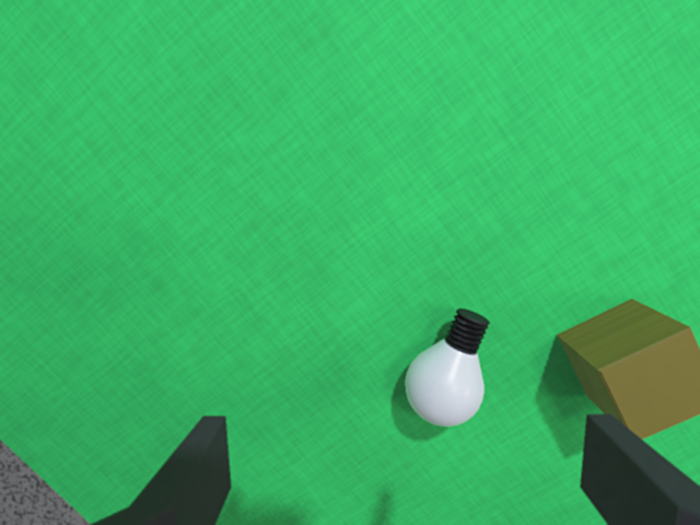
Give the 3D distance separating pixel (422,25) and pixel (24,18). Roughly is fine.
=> 19 centimetres
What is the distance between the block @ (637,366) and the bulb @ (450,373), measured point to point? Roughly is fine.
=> 8 centimetres
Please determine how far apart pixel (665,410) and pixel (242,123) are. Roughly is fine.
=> 23 centimetres
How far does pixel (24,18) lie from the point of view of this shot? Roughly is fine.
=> 19 centimetres
